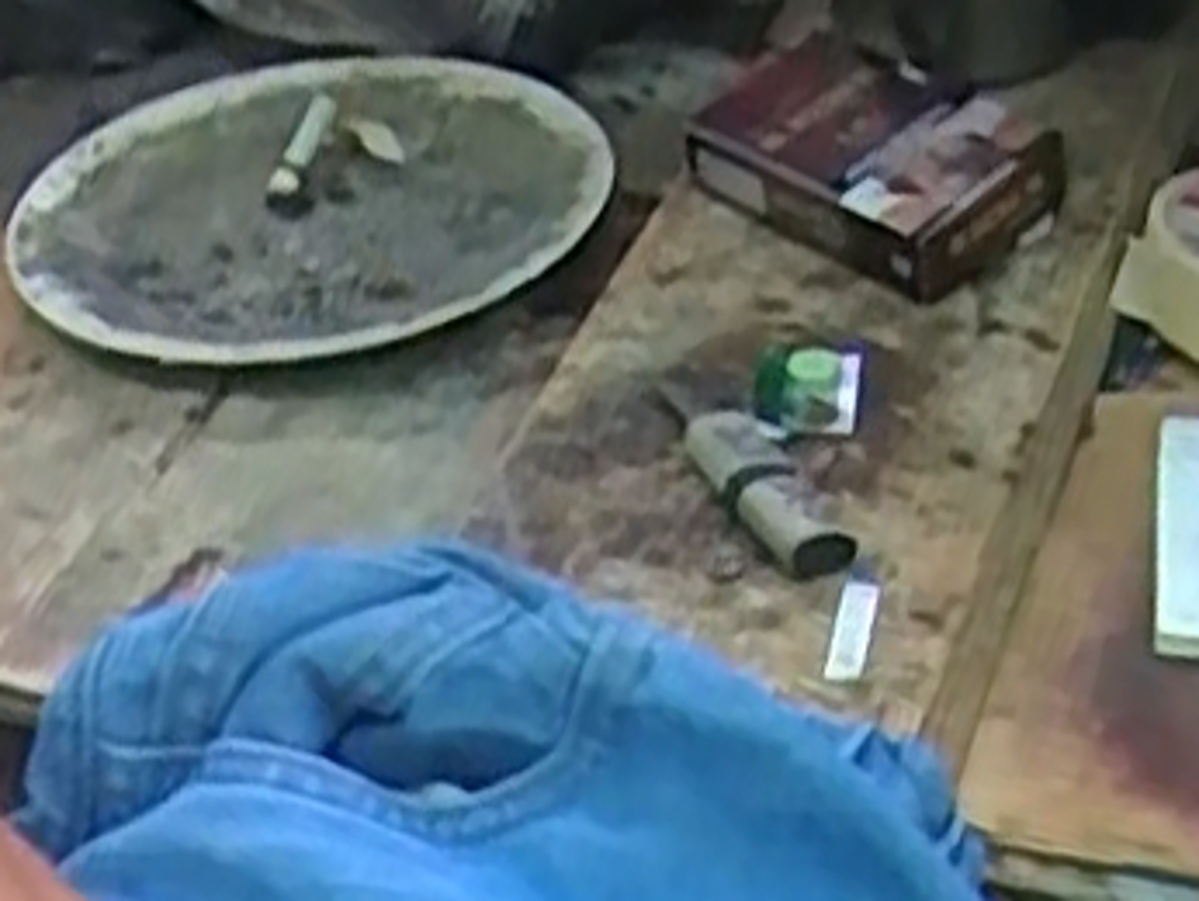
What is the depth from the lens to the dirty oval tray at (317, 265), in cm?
62.5
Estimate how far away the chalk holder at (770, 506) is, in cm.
49.7
